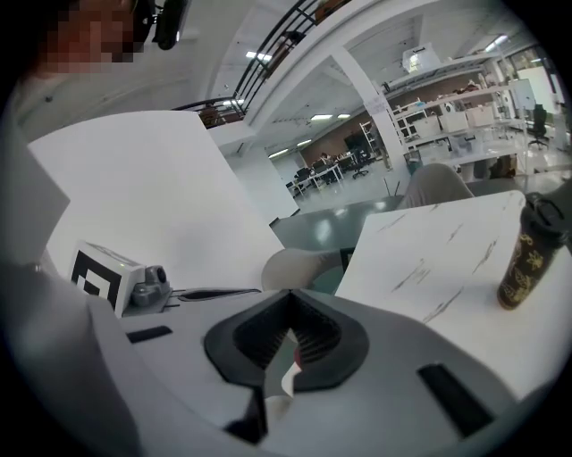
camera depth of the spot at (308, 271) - 70.5 cm
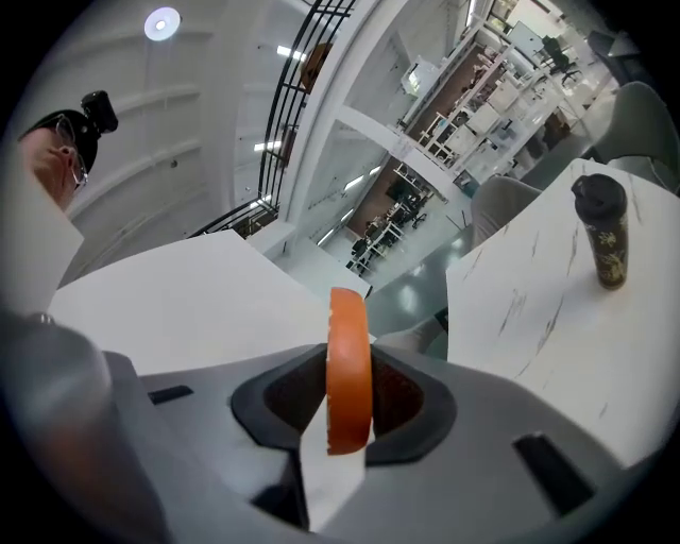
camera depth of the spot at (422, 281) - 239.5 cm
